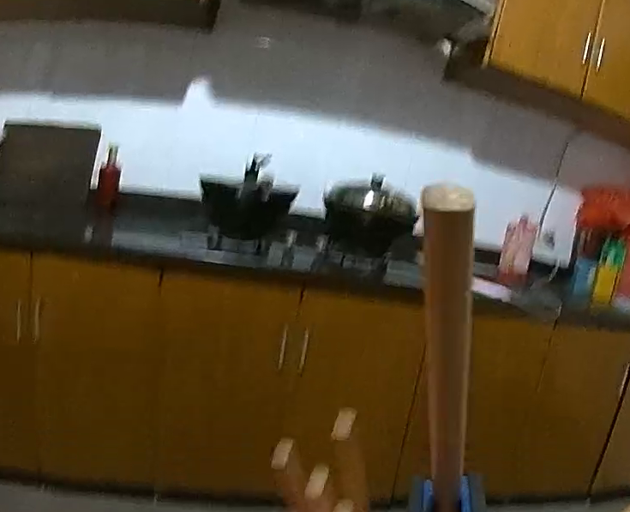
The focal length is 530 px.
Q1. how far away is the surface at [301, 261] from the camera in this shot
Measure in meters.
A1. 1.478m.

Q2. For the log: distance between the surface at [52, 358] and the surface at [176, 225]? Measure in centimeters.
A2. 58.6cm.

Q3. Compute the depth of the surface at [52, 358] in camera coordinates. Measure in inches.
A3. 53.0in.

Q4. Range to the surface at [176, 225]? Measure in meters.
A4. 1.706m.

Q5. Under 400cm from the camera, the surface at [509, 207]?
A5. Yes.

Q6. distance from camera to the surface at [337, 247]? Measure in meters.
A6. 1.682m.

